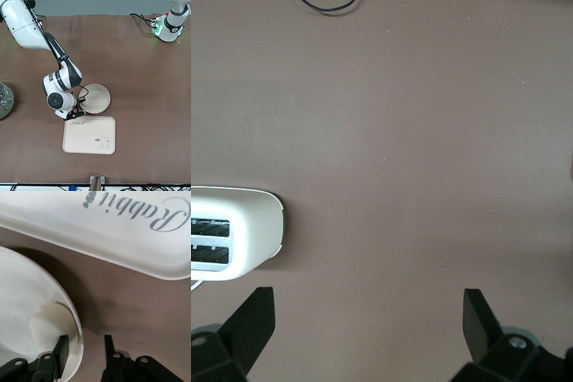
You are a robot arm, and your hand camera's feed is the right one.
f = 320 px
The separation between the fingertips and the cream toaster @ <200, 245> measures 430 mm.
